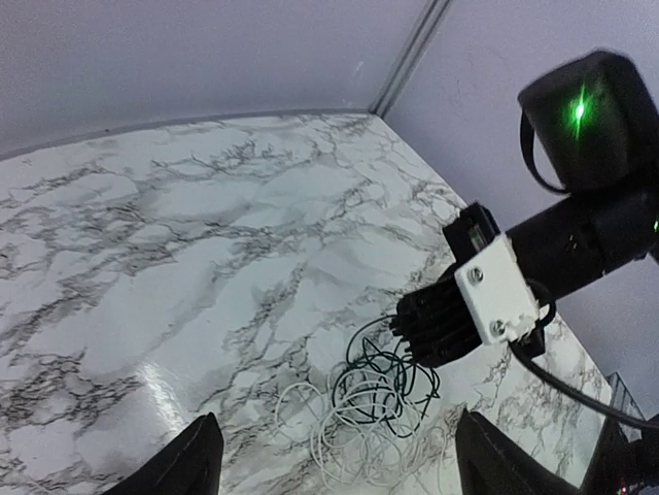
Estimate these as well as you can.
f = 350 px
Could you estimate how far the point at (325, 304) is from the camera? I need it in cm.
The camera is 34.1cm from the point at (325, 304).
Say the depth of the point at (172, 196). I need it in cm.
Roughly 34.9cm.
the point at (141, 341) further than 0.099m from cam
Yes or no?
yes
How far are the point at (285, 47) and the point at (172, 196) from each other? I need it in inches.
About 11.8in apart.
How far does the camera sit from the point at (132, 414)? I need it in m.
About 0.209m.
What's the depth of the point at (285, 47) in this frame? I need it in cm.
I'd say 46.9cm.
